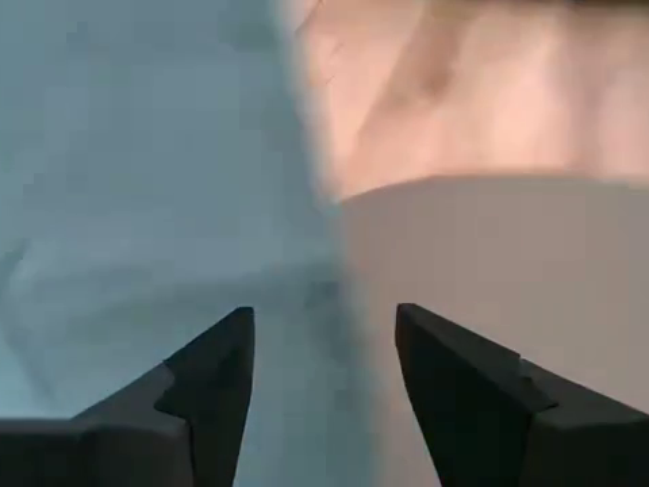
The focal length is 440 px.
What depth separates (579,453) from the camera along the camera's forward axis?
5.1 cm

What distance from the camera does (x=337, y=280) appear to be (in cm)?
21.2

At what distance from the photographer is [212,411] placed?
6.6 cm

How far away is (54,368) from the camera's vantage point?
0.182 meters

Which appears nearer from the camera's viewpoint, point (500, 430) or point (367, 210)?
point (500, 430)

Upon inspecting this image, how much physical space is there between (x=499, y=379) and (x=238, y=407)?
1.87 inches

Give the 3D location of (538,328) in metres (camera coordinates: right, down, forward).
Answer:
(0.092, 0.037, 0.196)

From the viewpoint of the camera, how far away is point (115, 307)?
0.654 ft

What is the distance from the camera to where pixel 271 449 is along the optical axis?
16.4cm

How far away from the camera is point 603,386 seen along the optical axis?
180 mm

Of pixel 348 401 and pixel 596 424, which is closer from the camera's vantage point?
pixel 596 424

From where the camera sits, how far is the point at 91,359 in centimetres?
18.5

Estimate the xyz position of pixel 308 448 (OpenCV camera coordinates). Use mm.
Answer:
(-6, 77, 164)

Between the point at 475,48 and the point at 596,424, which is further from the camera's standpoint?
the point at 475,48

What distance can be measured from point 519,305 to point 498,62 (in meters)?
0.207

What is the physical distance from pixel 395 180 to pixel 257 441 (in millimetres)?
158

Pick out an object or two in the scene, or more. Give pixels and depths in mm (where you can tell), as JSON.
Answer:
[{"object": "cloth", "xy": [53, 203]}, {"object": "placemat", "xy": [526, 257], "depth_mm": 220}]

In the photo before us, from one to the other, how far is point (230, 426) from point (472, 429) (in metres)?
0.042
